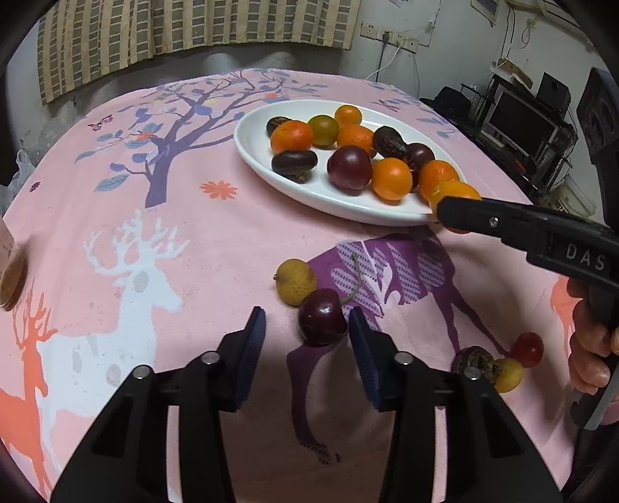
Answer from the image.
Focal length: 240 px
> What distance is the dark wrinkled fruit located at (475, 357) from the camera at? No need to be exact.
The dark wrinkled fruit located at (475, 357) appears at a camera distance of 0.11 meters.
> Determine whether the plate located at (251, 135) is located at a distance greater than 0.13 meters from the camera. Return a boolean.
True
> What's the distance between the plate located at (251, 135) and the dark cherry located at (322, 316)? No need to be exact.
Going straight from the plate located at (251, 135) to the dark cherry located at (322, 316) covers 0.20 meters.
> Work out whether the orange fruit located at (453, 194) or the pink patterned tablecloth located at (155, 233) is the more distant one.
Comparing how far the orange fruit located at (453, 194) and the pink patterned tablecloth located at (155, 233) are from the camera, the farther is the pink patterned tablecloth.
> i need the depth for the yellow longan located at (296, 281)
No need to be exact.
The yellow longan located at (296, 281) lies at roughly 0.13 meters from the camera.
> which is nearer, the dark cherry located at (322, 316) or the spot at (234, 62)
When the dark cherry located at (322, 316) and the spot at (234, 62) are compared by distance to the camera, the closer is the dark cherry located at (322, 316).
> Please estimate how far the pink patterned tablecloth located at (155, 233) lies from the spot at (307, 308). No need to be exact.
The actual distance between the pink patterned tablecloth located at (155, 233) and the spot at (307, 308) is close to 0.13 meters.
> Is it the case that the spot at (461, 341) lies farther from the camera than the spot at (383, 136)? Return a boolean.
False
